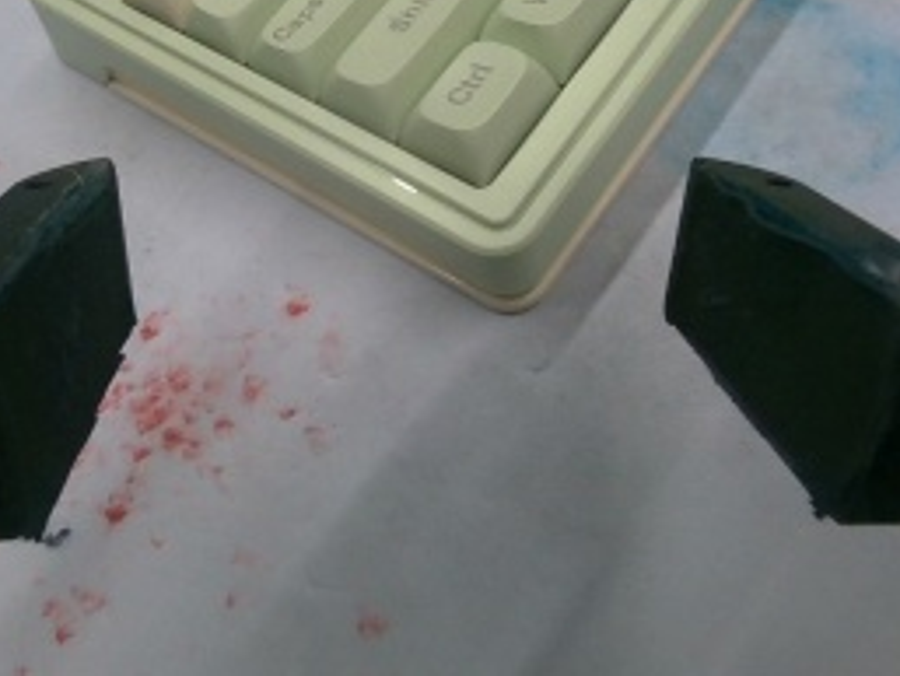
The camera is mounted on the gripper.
**Question:** Camera distance of the Ctrl key seen at (481,106)? Tell me briefly.
**Answer:** In this image, the depth of the Ctrl key seen at (481,106) is roughly 4.8 in.

**Question:** check: width of the Ctrl key seen at (481,106) < 0.4 in? True or false?
**Answer:** False

